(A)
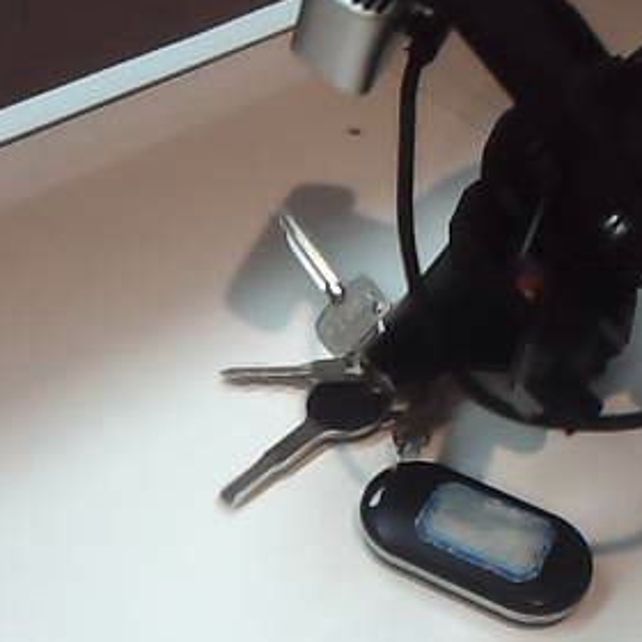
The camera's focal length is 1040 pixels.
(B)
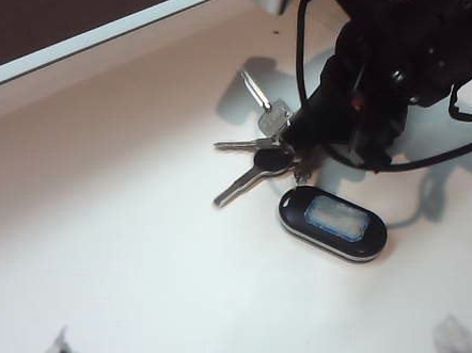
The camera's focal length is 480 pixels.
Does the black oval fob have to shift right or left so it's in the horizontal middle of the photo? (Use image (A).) left
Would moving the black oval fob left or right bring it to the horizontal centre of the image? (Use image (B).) left
